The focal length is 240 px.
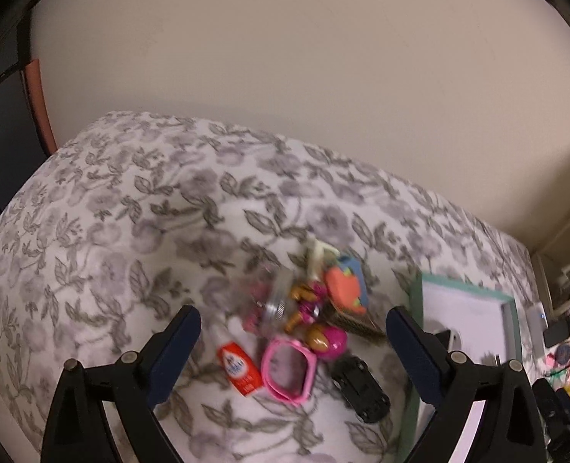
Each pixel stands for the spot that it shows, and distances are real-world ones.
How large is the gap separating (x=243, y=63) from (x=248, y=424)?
563mm

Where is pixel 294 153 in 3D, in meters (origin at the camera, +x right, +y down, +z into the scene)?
(0.017, -0.143, 0.417)

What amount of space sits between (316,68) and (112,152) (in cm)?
43.9

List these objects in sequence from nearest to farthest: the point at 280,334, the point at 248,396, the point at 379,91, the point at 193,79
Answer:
the point at 248,396 → the point at 280,334 → the point at 379,91 → the point at 193,79

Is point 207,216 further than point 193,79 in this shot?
No

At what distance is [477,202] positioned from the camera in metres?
0.398

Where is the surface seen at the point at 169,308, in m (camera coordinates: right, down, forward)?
(-0.126, 0.082, 0.224)

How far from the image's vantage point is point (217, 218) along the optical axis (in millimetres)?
307

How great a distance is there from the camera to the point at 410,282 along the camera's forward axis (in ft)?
0.923

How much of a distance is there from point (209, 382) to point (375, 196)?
0.359 m

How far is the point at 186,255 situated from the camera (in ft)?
0.875

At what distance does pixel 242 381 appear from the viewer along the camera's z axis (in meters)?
0.175

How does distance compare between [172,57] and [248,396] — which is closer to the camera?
[248,396]

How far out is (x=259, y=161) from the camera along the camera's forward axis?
1.289ft

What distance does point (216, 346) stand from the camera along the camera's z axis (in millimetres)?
209

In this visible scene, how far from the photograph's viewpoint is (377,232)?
1.069ft

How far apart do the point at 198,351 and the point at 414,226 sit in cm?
35.6

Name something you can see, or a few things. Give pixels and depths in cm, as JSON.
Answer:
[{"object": "jar", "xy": [276, 305], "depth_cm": 18.0}, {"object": "red tube", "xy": [239, 368], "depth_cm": 18.2}, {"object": "beige wall", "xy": [293, 75], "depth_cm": 37.4}, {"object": "black clip", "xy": [359, 389], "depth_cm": 17.4}, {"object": "pink ball", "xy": [327, 337], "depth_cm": 19.5}, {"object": "pink watch", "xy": [289, 374], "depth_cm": 20.0}]
